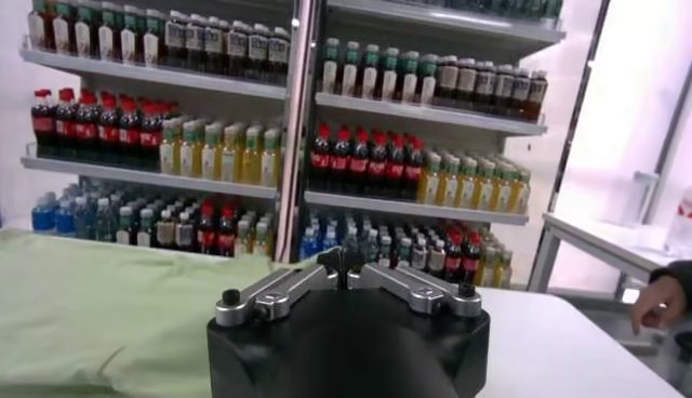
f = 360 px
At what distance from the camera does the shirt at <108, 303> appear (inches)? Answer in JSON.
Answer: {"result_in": 14.9}
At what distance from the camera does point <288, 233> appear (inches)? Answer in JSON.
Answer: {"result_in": 49.8}
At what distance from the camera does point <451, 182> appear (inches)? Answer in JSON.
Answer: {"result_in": 53.9}
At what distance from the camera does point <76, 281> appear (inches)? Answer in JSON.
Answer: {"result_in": 16.1}
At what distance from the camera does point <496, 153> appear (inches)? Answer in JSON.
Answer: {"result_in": 67.3}
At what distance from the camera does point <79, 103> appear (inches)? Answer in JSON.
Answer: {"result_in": 50.0}
